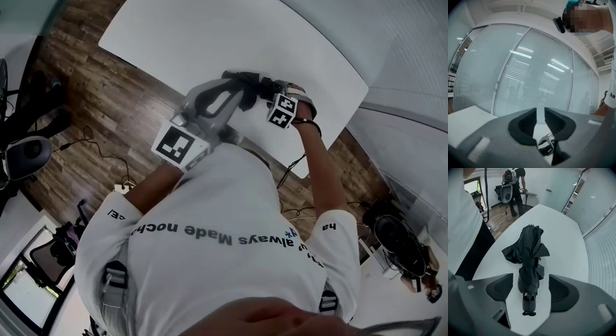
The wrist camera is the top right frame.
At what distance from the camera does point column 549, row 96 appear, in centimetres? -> 65.9
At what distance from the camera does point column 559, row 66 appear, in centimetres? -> 75.3
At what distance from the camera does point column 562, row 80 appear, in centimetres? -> 73.4
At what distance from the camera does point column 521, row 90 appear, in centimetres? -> 59.7
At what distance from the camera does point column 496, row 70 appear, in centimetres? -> 55.2
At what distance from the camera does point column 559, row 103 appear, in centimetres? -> 68.2
